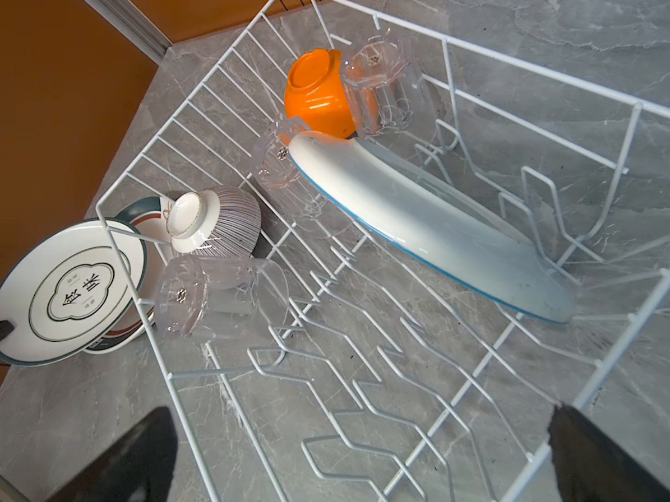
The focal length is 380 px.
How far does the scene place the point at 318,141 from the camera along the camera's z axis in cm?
20.8

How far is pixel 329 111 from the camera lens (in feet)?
1.278

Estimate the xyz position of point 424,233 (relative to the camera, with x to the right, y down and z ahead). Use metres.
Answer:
(0.039, -0.008, 0.161)

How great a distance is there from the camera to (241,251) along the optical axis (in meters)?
0.418

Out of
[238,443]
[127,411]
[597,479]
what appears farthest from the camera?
[127,411]

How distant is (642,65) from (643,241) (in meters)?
0.159

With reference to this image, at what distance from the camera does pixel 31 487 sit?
514 mm

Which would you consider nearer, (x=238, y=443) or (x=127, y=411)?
(x=238, y=443)

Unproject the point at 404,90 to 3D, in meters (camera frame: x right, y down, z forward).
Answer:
(0.060, -0.131, 0.311)

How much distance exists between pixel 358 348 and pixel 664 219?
261mm

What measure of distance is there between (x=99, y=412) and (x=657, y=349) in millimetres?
572

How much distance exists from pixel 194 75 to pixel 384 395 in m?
0.626

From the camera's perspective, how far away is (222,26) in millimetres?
729

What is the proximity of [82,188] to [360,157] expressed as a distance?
0.717m

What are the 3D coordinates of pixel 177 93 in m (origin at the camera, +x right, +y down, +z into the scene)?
(-0.288, -0.275, 0.694)

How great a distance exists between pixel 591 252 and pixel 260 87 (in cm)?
49.3

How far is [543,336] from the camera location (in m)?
0.283

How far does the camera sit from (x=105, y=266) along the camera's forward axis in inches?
19.62

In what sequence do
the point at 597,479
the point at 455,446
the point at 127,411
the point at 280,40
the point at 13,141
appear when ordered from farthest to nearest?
the point at 13,141, the point at 280,40, the point at 127,411, the point at 455,446, the point at 597,479

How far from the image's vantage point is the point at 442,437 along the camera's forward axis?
0.979ft

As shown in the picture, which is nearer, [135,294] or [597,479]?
[597,479]

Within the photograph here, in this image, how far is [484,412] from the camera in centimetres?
28.9

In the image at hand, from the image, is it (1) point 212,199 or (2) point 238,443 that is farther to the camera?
(1) point 212,199
